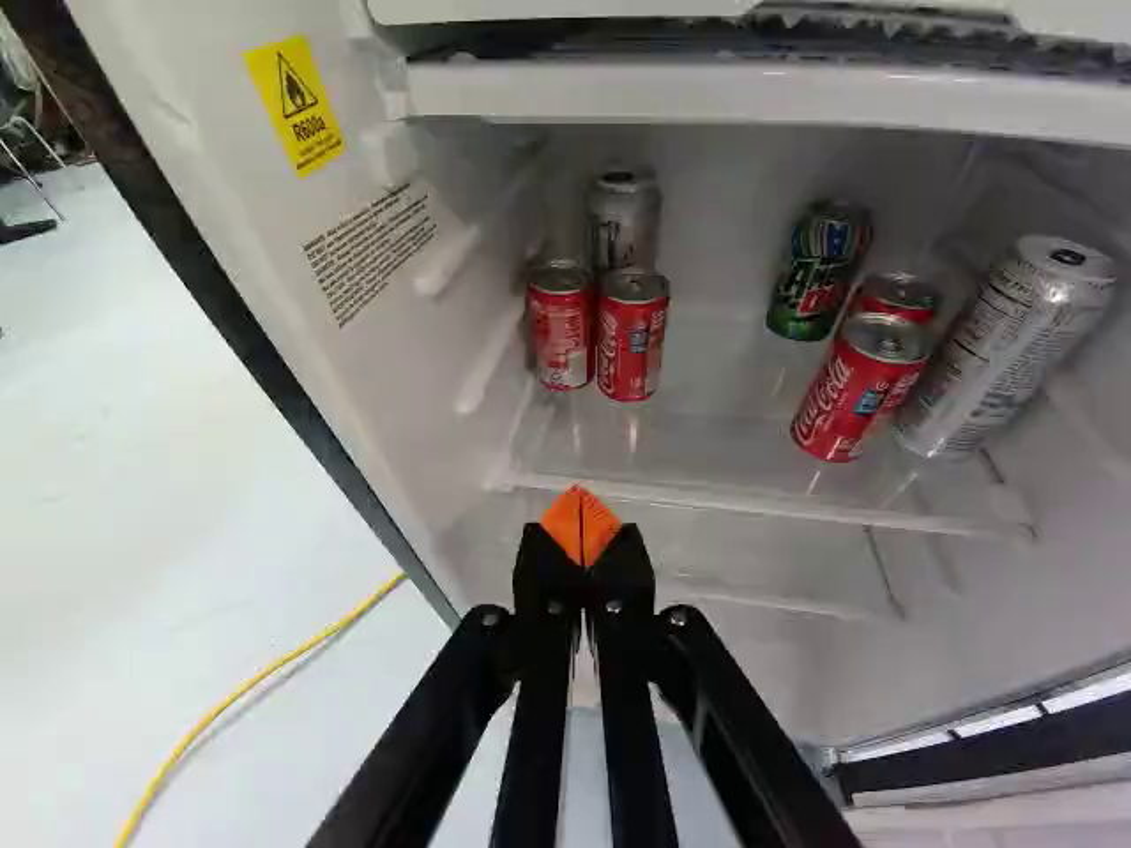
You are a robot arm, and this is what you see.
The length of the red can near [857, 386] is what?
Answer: The longest measurement of the red can near [857, 386] is around 4.3 inches.
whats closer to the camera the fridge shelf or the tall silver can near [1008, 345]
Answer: Of the fridge shelf and the tall silver can near [1008, 345], the camera is closer to the tall silver can.
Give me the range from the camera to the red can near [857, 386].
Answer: The red can near [857, 386] has a depth from the camera of 11.0 inches.
